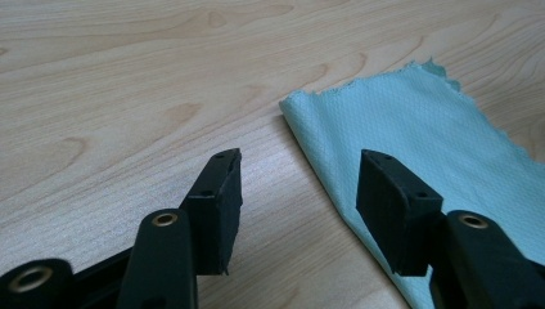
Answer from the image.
Let me check the distance from the spot at pixel (x=226, y=214) to the cloth at (x=426, y=135). Report lengths in millimeters. Answer: 134 millimetres
Camera-to-cloth at (x=426, y=135) range? Report lengths in millimeters. Answer: 160 millimetres
What distance separates the spot at pixel (x=401, y=155) from the camera? Report lengths in millimeters. Answer: 149 millimetres
Say how far the spot at pixel (x=94, y=252) is from the spot at pixel (x=451, y=31). Report lengths in millimeters. Answer: 281 millimetres
Which has more distance from the camera: the spot at pixel (x=226, y=214) or the spot at pixel (x=261, y=252)? Answer: the spot at pixel (x=261, y=252)
How much distance separates the camera from the spot at pixel (x=384, y=40)? Report lengths in millimeters. Answer: 200 millimetres
What's the range from the camera to the spot at pixel (x=451, y=31)? Report lengths in millimeters. Answer: 227 millimetres
